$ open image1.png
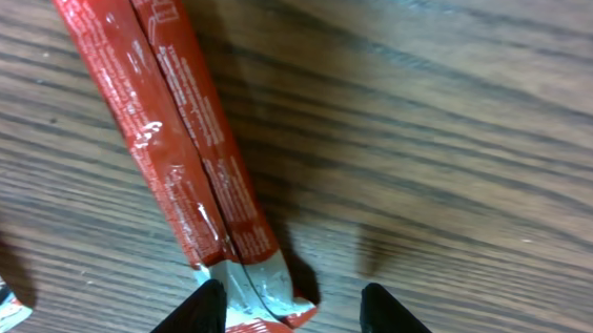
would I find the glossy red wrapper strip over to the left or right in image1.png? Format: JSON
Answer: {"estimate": "left"}
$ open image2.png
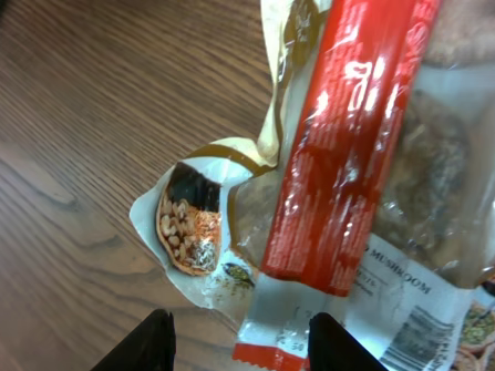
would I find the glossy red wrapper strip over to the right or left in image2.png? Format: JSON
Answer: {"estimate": "right"}
